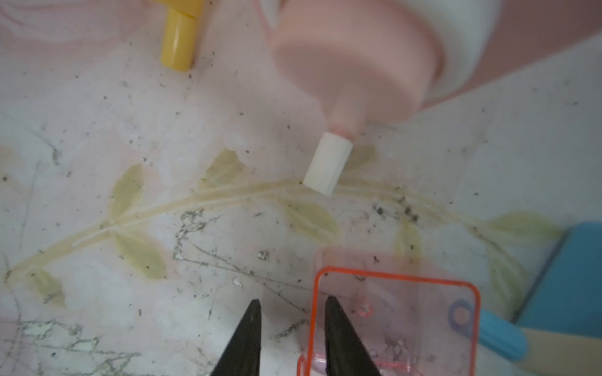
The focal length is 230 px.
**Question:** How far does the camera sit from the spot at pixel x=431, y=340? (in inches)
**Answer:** about 4.1 inches

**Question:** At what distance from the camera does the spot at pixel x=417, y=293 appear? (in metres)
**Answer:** about 0.103 metres

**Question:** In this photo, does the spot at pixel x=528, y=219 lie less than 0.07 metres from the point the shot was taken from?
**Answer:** nope

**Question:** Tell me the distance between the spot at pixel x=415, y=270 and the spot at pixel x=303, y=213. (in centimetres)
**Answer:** about 5.3 centimetres

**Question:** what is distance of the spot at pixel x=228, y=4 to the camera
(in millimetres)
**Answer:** about 93 millimetres

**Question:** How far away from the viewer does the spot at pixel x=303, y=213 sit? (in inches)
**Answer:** about 3.9 inches

